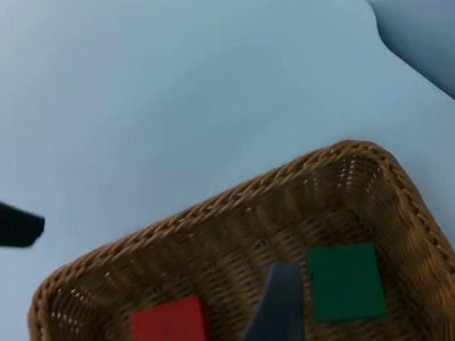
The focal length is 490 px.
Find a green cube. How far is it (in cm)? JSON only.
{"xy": [345, 281], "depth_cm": 34.7}
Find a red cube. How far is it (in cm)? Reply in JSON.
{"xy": [168, 321], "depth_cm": 34.4}
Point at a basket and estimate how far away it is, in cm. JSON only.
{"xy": [235, 203], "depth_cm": 37.2}
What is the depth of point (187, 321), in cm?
34.3
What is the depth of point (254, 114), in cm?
46.7
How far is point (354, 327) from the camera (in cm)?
38.4
